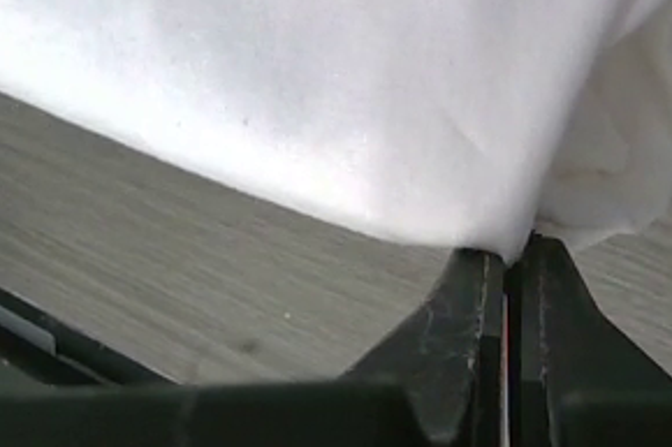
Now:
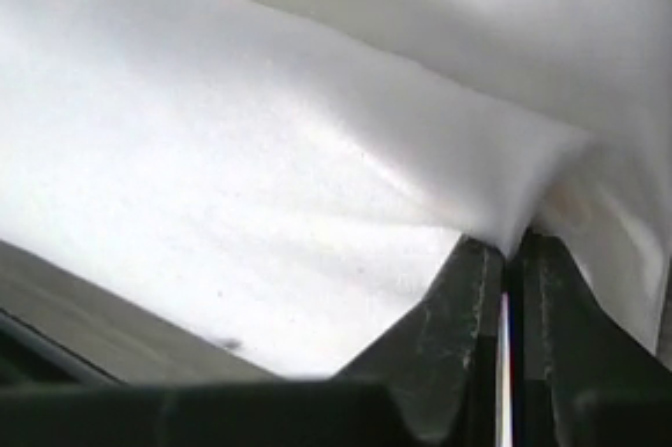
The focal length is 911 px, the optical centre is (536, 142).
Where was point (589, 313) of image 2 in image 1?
on the gripper
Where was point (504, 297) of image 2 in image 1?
on the gripper
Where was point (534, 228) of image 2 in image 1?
moved
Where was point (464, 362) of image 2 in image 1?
on the gripper
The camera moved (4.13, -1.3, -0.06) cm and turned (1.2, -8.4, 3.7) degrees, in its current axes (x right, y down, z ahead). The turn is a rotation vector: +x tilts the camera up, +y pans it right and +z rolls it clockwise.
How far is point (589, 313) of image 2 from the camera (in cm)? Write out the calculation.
Match in image 1: it moves with the camera, so can't triangulate
Depth ≈ 10.3 cm
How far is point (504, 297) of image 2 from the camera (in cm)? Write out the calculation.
Match in image 1: it moves with the camera, so can't triangulate
Depth ≈ 11.3 cm
